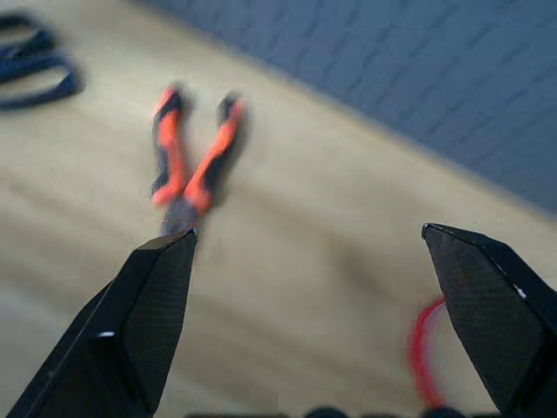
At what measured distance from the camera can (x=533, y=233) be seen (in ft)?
0.94

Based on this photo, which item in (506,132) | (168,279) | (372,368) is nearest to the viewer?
(168,279)

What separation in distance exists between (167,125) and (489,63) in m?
0.21

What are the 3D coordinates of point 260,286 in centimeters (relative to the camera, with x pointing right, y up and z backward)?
(-0.8, -4.9, -21.8)

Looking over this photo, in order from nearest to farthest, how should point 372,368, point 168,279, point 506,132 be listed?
point 168,279
point 372,368
point 506,132

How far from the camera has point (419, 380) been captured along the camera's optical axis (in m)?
0.21

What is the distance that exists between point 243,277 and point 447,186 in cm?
19.1

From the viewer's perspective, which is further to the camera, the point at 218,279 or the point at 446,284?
the point at 218,279

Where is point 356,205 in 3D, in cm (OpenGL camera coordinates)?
(6.3, 0.3, -26.1)

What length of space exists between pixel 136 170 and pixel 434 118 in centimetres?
22.1

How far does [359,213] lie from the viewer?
258 mm

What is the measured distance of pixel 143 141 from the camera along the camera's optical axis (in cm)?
23.8

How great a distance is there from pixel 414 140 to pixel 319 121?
80 mm

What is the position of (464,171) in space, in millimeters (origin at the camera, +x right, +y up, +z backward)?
(161, 33, -289)

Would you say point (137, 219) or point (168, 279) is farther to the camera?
point (137, 219)

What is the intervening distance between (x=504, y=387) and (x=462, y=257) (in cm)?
3.0

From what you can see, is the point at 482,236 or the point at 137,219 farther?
the point at 137,219

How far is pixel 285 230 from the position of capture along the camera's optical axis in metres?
0.24

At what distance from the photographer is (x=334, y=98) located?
279 mm

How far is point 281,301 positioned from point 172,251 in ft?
0.47

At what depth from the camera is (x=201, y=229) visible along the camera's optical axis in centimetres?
22.2

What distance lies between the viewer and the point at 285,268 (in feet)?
0.74

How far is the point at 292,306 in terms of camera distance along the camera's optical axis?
8.56 inches
